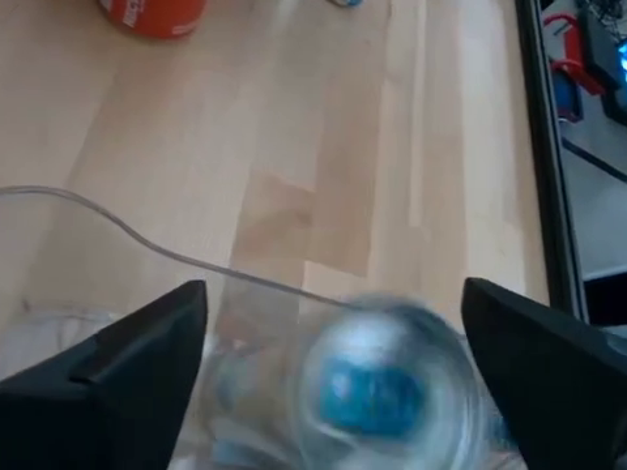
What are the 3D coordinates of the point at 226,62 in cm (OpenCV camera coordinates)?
(-6.0, -12.0, 29.2)

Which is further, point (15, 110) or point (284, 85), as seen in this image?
point (284, 85)

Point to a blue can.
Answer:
(383, 387)

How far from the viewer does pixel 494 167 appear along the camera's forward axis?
40.5cm

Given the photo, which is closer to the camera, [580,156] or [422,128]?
[422,128]

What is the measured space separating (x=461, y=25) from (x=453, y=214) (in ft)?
0.798

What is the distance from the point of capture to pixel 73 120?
0.227m

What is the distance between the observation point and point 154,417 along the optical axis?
0.251ft

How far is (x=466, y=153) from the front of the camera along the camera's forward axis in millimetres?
391

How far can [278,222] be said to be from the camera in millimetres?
270

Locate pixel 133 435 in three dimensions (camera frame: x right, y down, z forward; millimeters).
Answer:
(-30, 33, 69)

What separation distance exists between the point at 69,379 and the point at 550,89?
0.544 metres

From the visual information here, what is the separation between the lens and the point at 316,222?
284mm

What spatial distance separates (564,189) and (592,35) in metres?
2.288

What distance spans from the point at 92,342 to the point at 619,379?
85 mm

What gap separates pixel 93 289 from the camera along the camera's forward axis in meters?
0.205

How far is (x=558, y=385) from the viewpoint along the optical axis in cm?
7.8

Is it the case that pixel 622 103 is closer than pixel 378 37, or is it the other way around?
pixel 378 37
